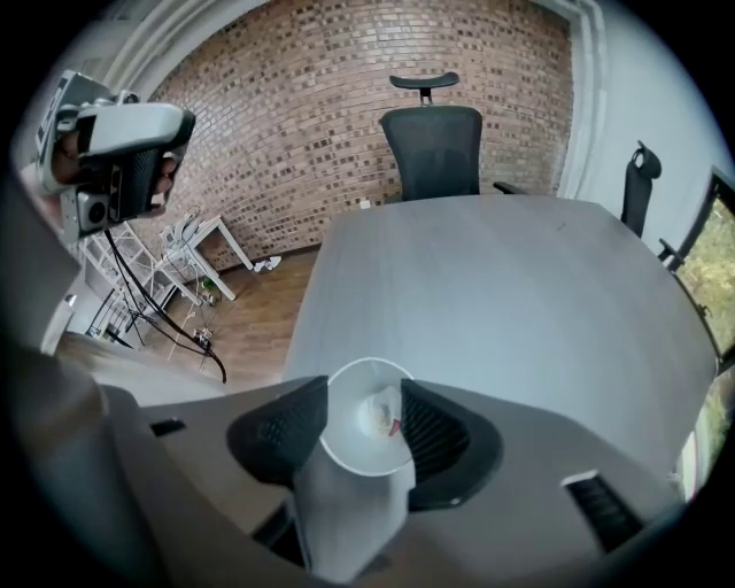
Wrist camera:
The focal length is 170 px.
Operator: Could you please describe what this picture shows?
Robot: A gripper with black fingers holds a white cup near a grey table, in a room with office chairs, a brick wall and a wooden floor, while a hand holds another device at the left.
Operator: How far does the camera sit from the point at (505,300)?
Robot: I'd say 22.6 cm.
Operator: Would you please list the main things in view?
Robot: Gripper fingers, cup, table, office chairs, handheld device, cables, brick wall, window
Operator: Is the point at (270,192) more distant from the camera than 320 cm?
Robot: no
